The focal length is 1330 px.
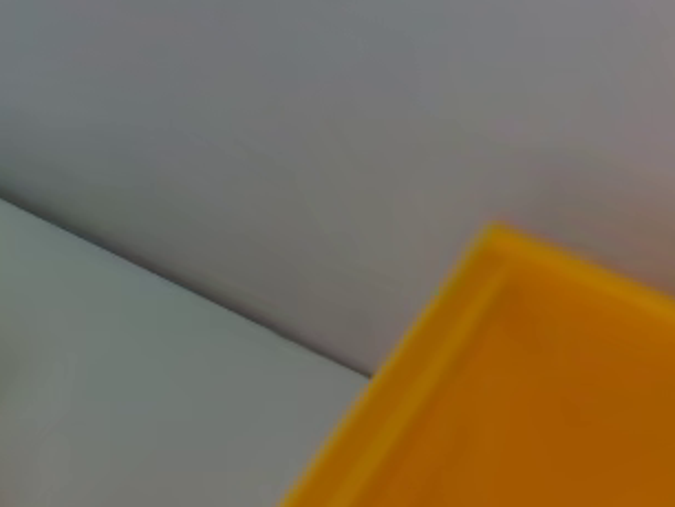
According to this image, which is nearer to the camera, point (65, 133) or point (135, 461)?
point (135, 461)

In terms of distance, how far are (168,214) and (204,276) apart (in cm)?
2.6

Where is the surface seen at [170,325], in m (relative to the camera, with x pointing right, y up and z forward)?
(-0.057, -0.024, 0.453)

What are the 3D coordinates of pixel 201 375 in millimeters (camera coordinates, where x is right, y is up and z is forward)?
(-44, -40, 437)

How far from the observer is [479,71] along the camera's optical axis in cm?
37.2

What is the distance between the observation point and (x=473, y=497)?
38.4 cm

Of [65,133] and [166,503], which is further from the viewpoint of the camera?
[65,133]

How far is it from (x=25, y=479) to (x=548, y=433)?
0.506 ft

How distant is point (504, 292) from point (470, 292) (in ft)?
0.055

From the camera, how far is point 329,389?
442mm

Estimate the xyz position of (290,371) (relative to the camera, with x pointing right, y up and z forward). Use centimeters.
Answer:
(-1.6, -3.9, 44.6)

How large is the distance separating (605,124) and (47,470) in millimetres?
192

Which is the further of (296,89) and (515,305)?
(296,89)

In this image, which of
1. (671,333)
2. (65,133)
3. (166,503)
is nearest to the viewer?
(671,333)

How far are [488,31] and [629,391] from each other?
0.103 m

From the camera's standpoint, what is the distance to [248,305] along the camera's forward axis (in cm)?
47.5

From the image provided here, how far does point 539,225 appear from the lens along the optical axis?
15.49 inches

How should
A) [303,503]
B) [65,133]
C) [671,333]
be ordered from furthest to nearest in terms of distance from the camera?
[65,133] → [671,333] → [303,503]

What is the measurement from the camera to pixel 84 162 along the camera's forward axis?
0.474 meters

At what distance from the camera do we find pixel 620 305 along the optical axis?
0.336 metres

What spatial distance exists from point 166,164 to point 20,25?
0.068m

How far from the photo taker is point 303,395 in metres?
0.437

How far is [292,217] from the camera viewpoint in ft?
1.443
